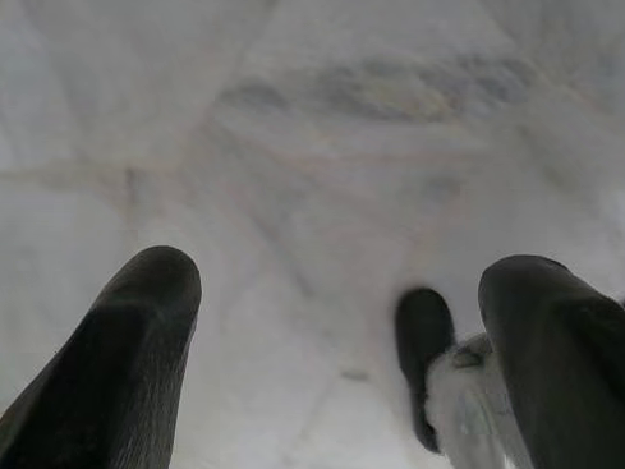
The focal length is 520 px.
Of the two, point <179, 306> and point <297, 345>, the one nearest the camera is point <179, 306>.
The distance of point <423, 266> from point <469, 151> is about 14.7 centimeters.
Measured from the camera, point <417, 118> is 63.1 centimeters away.
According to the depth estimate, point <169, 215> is 64.9 centimeters from the camera.
